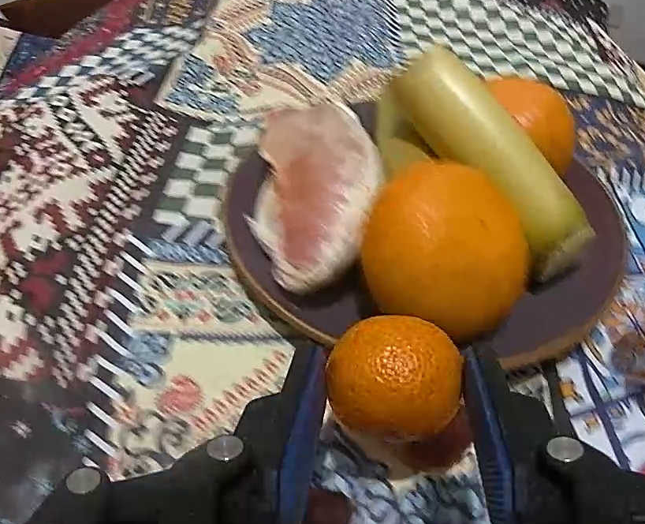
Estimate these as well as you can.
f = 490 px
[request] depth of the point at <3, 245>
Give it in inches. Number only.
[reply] 7.4
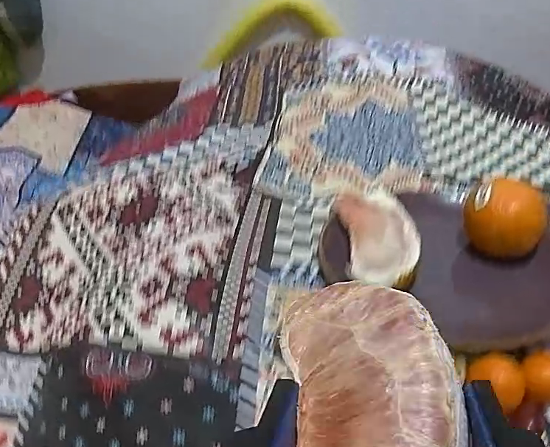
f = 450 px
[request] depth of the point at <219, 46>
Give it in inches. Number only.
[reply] 56.5
